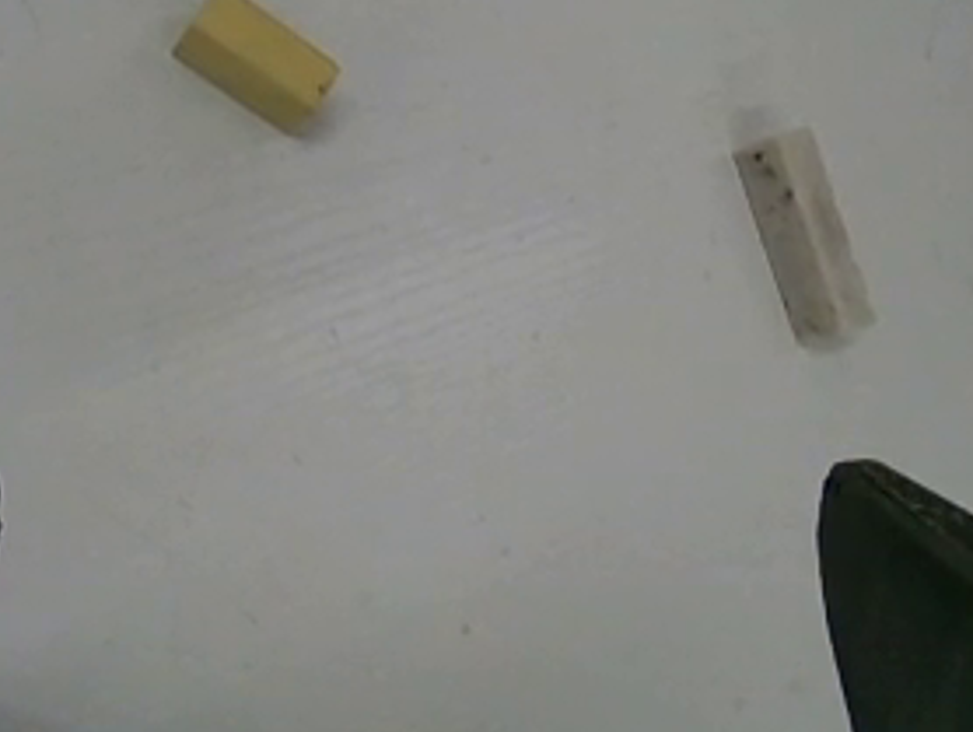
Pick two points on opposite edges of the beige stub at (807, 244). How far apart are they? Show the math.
Physical size ≈ 5.5 cm
Opposite edges: (770, 137), (841, 342)
Size in the image = √((841 - 770)² + (342 - 137)²) = 217 px
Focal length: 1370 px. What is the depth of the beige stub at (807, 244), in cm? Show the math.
Depth = focal length × physical size / size in the image = 1370 × 5.5 / 217 = 34.7 cm
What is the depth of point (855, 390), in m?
0.37
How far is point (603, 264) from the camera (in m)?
0.34
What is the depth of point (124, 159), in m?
0.29
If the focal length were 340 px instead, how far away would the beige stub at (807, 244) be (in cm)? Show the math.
Depth = focal length × physical size / size in the image = 340 × 5.5 / 217 = 8.6 cm
